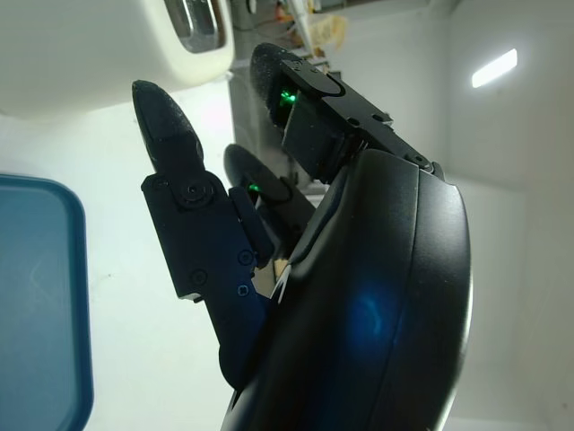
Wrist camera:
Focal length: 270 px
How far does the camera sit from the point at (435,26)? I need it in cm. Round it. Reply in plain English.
It's about 316cm away.

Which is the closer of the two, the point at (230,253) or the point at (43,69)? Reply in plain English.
The point at (230,253), it seems.

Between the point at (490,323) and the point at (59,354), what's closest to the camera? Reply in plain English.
Going with the point at (59,354).

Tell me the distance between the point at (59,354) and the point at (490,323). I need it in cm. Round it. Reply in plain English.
Roughly 362cm.

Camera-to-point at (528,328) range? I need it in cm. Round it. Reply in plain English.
Roughly 243cm.

